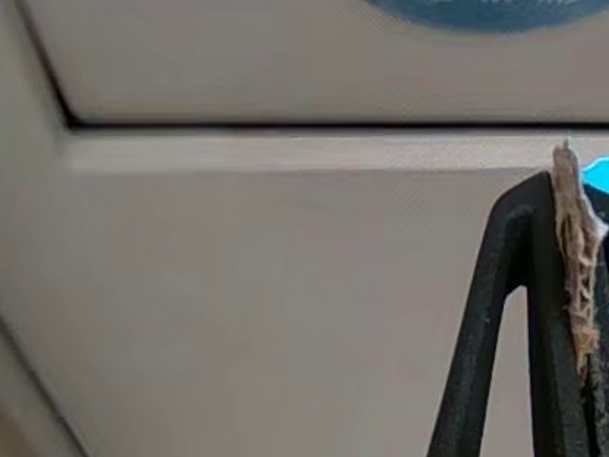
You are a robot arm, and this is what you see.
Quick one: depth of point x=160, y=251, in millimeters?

394

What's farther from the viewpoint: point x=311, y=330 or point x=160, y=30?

point x=311, y=330

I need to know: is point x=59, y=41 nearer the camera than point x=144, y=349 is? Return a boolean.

True

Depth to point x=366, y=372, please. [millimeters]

487

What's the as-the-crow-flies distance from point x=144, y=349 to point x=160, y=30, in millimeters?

202

